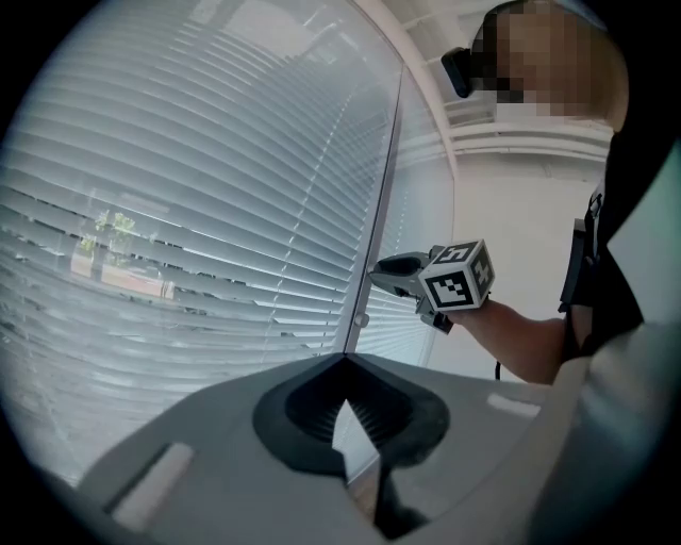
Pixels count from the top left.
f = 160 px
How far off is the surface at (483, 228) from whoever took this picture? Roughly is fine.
44 inches.
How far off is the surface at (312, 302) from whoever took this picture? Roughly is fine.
11 inches.
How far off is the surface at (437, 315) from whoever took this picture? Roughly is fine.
10 inches.
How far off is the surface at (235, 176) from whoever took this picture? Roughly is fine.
6 inches.
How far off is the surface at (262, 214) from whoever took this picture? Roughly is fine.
8 inches.
